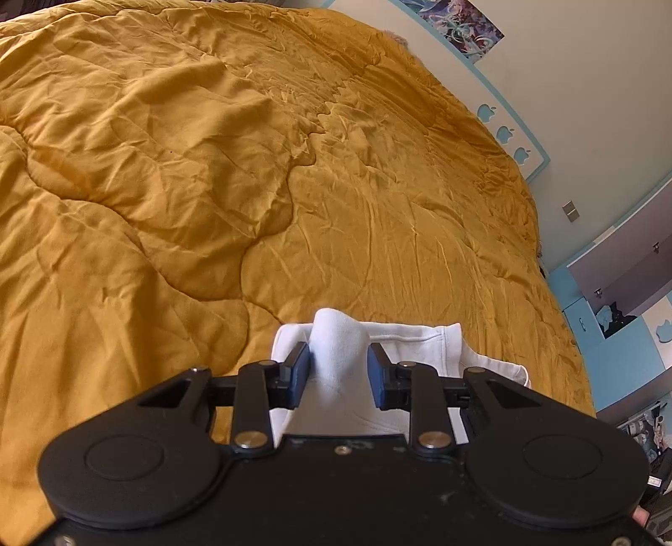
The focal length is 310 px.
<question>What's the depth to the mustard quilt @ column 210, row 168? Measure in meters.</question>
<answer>approx. 0.196 meters</answer>
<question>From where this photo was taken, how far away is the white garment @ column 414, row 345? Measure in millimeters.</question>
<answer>approx. 232 millimeters</answer>
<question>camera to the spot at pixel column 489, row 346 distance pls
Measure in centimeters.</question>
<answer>approx. 35.1 centimeters</answer>
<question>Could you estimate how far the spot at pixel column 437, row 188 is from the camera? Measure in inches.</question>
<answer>approx. 24.5 inches</answer>
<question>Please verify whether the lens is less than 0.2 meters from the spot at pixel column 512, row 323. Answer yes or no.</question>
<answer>no</answer>
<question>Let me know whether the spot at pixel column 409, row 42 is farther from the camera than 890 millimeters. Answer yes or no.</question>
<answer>yes</answer>
